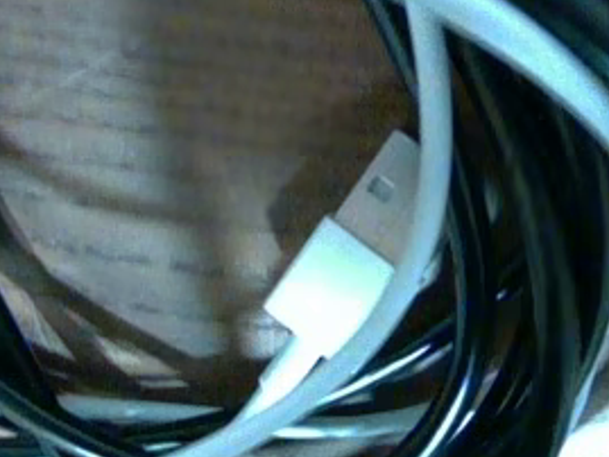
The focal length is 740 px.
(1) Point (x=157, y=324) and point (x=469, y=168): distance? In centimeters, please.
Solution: 4.7 centimeters
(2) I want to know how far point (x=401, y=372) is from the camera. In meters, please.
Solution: 0.090 meters
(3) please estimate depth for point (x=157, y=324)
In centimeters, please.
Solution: 10.0 centimeters
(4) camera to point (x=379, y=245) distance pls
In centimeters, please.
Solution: 8.3 centimeters
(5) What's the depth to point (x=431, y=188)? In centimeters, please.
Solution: 7.6 centimeters
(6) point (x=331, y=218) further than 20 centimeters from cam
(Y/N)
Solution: N
